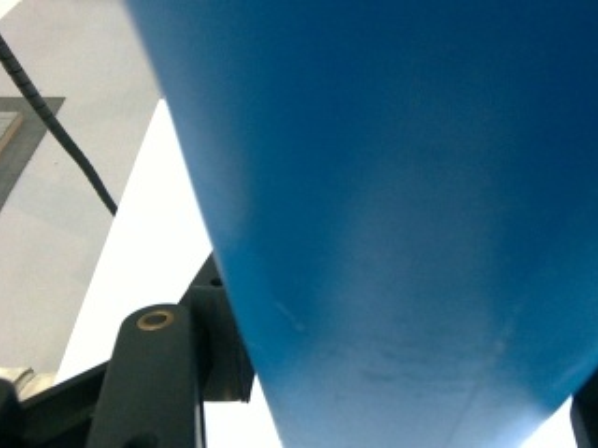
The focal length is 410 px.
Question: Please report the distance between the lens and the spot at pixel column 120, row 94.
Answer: Approximately 151.4 centimeters

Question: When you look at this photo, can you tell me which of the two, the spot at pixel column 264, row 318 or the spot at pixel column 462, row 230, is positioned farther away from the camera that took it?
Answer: The spot at pixel column 264, row 318

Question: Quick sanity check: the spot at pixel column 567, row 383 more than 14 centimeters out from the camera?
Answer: No

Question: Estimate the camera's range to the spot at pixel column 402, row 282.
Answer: Approximately 4.6 centimeters

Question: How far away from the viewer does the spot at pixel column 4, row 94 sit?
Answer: Approximately 169.5 centimeters

